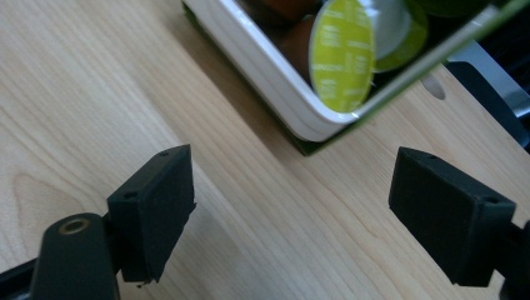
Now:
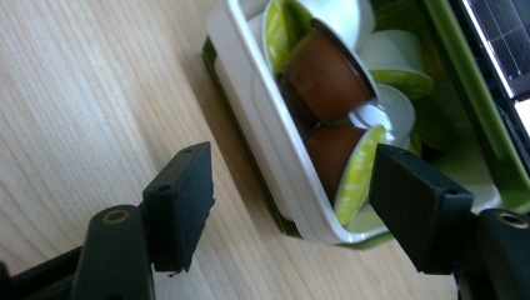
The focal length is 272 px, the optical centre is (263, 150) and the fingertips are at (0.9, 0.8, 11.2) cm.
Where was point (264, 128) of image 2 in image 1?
[235, 45]
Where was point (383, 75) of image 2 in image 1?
out of view
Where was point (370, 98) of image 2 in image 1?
out of view
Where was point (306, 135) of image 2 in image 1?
[281, 41]
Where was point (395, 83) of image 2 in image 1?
out of view
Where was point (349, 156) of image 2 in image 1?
[310, 32]
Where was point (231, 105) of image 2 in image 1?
[221, 49]
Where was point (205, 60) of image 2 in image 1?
[189, 18]
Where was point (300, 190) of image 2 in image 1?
[285, 93]
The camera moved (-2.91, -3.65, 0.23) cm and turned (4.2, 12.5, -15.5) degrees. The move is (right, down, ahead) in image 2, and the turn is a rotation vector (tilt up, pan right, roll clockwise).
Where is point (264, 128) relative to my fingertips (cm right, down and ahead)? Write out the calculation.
Same point in image 1: (235, 45)
Lens distortion: small
Corrected for the turn = (235, 45) rotated by (-4.2, -12.5, 15.5) degrees = (202, 52)
Disparity in y = 52 - 128 = -76 px
Pixels from centre = 52 - 150 = -98 px
Depth = (focal length * move down - pixels from centre * move ahead) / disparity = (272 * (-3.65) - (-98) * 0.23) / (-76) = (-992.8 - (-22.54)) / (-76) = -970.26 / (-76) = 12.8 cm
Right of the camera = (x - centre x) * depth / focal length = (264 - 263) * 12.8 / 272 = 0.0 cm
Down from the camera = (y - centre y) * depth / focal length = (128 - 150) * 12.8 / 272 = -1.0 cm
Offset = (right, down, depth) - fingertips = (0.0, -1.0, 12.8) - (0.9, 0.8, 11.2) = (-0.9, -1.8, 1.6) cm
Would the fingertips close on that exact spot? no
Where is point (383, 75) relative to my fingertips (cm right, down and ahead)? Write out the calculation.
Same point in image 1: out of view, so can't triangulate
Estimated depth ≈ 14.8 cm
Right of the camera = (x - centre x) * depth / focal length = (383 - 263) * 14.8 / 272 = 6.5 cm
Down from the camera = (y - centre y) * depth / focal length = (75 - 150) * 14.8 / 272 = -4.1 cm
Offset = (right, down, depth) - fingertips = (6.5, -4.1, 14.8) - (0.9, 0.8, 11.2) = (5.6, -4.9, 3.6) cm
Would the fingertips close on that exact spot? no
